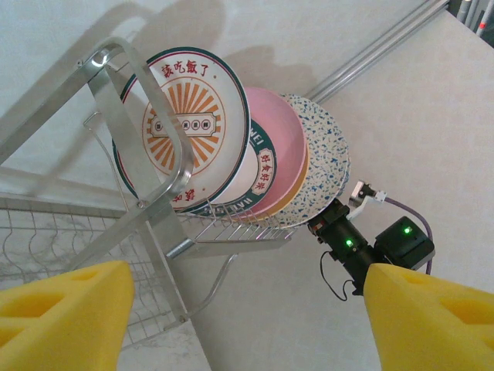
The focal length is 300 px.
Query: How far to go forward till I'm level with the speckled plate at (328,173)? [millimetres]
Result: roughly 379 mm
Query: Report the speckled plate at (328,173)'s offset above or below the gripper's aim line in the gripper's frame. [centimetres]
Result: down 15.9 cm
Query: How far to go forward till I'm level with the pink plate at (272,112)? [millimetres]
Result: roughly 372 mm
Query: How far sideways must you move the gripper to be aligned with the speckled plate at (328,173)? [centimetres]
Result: right 12.9 cm
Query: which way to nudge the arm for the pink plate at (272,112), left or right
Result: right
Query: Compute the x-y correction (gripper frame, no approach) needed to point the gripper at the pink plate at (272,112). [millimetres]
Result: right 31 mm and down 55 mm
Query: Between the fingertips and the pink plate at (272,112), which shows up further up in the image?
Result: the pink plate at (272,112)
